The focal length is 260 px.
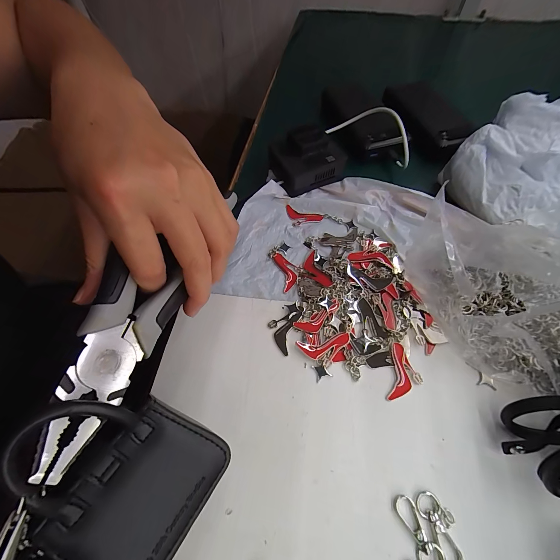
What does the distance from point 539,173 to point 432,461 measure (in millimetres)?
300

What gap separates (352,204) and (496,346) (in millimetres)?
193

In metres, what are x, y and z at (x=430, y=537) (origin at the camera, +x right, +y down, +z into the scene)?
(0.097, 0.166, 0.169)

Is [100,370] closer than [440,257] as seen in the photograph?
Yes

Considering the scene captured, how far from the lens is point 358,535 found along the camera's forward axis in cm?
17.4

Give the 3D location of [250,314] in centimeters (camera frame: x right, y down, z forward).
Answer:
(-2.8, 3.3, 25.1)

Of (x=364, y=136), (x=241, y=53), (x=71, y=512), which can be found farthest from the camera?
(x=241, y=53)

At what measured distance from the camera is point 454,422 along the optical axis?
20.4cm

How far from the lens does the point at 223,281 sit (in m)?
0.266

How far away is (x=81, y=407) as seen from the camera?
12.0 cm

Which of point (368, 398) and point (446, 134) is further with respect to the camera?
point (446, 134)

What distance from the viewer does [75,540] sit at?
0.117 metres

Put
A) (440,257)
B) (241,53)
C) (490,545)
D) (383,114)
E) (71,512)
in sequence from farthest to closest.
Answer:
(241,53) → (383,114) → (440,257) → (490,545) → (71,512)

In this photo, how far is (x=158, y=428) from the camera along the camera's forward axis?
140mm

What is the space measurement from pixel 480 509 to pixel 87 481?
0.240 meters

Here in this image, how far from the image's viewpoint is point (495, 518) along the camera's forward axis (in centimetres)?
17.5

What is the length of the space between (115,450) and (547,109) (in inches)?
18.85

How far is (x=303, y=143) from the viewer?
1.019 feet

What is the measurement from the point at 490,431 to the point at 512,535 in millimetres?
60

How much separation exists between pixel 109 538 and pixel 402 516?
0.570ft

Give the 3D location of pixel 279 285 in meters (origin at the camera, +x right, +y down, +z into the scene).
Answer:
(0.000, 0.006, 0.267)

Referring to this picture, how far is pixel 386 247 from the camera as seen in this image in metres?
0.282

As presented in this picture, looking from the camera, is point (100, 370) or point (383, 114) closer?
point (100, 370)
